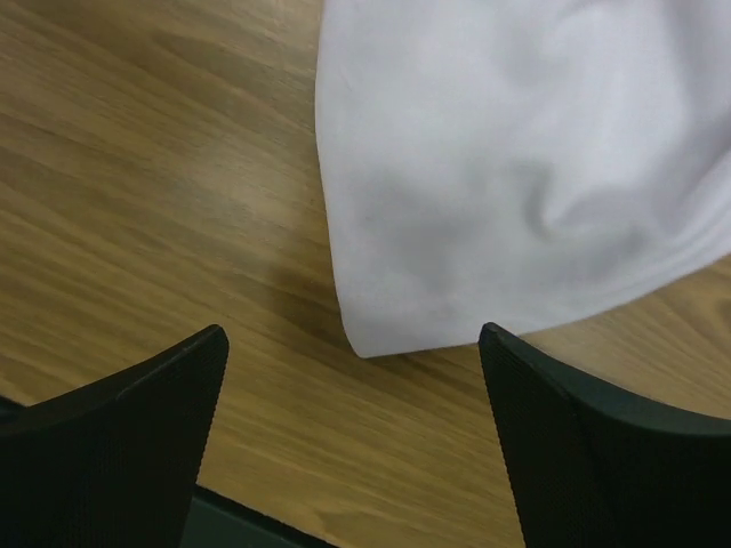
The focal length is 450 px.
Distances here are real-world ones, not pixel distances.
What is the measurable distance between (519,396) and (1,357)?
0.228 metres

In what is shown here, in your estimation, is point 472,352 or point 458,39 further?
point 472,352

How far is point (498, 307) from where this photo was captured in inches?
6.82

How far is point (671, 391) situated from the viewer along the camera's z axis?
0.584 ft

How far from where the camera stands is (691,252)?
0.160 metres

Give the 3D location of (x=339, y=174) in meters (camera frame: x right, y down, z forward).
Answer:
(-0.010, -0.037, 0.162)

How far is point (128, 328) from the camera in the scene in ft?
0.633

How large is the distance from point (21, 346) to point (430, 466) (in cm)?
19.4

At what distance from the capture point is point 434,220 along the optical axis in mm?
165

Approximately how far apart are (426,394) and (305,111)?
0.122 metres

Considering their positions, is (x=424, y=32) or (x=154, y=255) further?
(x=154, y=255)

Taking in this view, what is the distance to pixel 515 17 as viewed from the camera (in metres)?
0.142

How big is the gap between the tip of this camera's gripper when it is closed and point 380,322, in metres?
0.031

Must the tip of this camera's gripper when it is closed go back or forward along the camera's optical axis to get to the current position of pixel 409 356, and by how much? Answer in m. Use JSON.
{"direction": "forward", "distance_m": 0.036}

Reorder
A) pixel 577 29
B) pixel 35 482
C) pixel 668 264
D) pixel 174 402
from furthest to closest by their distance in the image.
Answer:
pixel 668 264, pixel 577 29, pixel 174 402, pixel 35 482

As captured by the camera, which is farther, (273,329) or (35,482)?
(273,329)

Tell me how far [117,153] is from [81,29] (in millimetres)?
42

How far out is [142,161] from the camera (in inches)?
6.62

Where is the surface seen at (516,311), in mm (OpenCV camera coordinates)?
(57, 13, 173)

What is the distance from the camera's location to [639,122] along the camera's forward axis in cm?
14.8

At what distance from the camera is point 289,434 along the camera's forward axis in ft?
0.666

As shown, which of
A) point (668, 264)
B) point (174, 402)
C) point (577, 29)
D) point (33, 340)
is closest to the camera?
point (174, 402)

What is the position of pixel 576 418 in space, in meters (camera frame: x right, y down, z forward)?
(0.037, 0.025, 0.079)

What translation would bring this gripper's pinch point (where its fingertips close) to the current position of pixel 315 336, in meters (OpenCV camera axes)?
(-0.016, 0.005, 0.036)

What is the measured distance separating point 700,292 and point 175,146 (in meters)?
0.202

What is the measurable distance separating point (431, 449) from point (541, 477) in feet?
0.353

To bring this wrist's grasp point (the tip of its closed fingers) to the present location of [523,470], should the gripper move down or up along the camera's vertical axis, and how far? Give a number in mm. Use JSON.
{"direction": "down", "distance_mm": 28}
